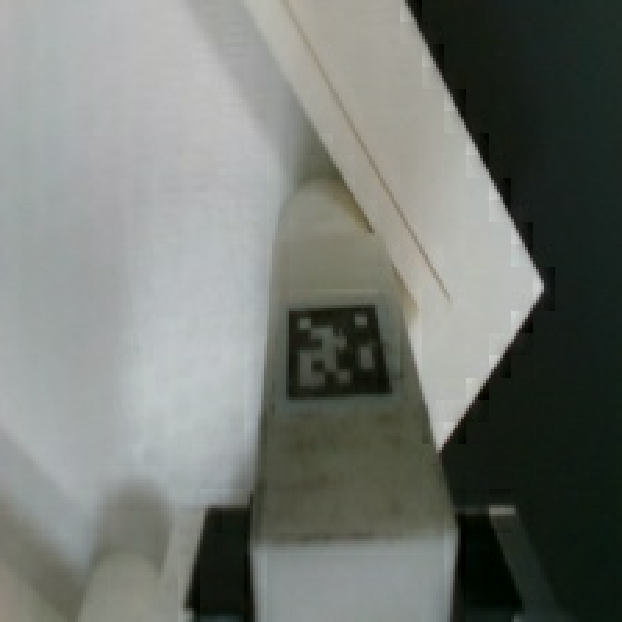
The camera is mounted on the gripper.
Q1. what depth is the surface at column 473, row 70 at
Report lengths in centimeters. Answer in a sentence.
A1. From the viewpoint of this photo, the surface at column 473, row 70 is 14.1 centimeters away.

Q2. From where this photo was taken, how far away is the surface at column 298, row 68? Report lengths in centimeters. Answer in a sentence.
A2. The surface at column 298, row 68 is at a depth of 11.1 centimeters.

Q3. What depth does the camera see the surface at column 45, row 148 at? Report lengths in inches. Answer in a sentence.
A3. The distance between the lens and the surface at column 45, row 148 is 5.4 inches.

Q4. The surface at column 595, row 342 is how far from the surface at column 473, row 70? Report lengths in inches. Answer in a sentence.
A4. The vector from the surface at column 473, row 70 to the surface at column 595, row 342 has a length of 3.2 inches.

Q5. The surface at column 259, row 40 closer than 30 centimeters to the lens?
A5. Yes.

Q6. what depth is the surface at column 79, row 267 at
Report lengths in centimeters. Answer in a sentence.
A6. From the viewpoint of this photo, the surface at column 79, row 267 is 14.8 centimeters away.

